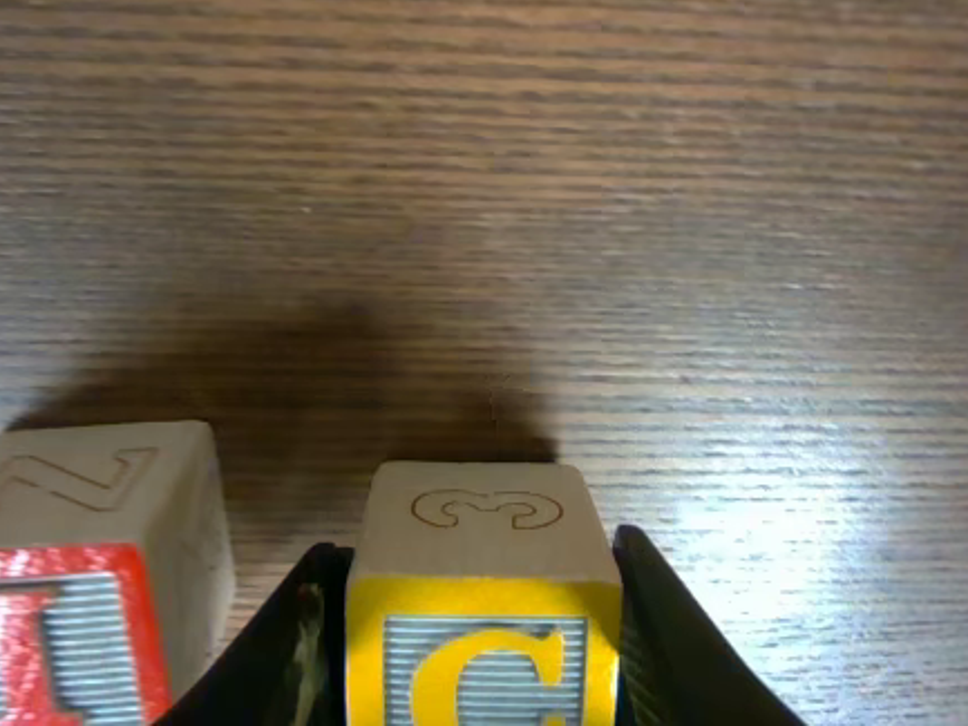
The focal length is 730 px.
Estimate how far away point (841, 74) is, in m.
0.096
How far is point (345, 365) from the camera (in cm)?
10.2
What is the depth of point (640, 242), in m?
0.100
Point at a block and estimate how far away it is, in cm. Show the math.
Location: (486, 581)
Edge pixels: (347, 594), (620, 594)
Span in the image = 620 - 347 = 273 px
True span ≈ 2.8 cm
Depth = focal length · true span / span in the image = 730 · 2.8 / 273 = 7.5 cm
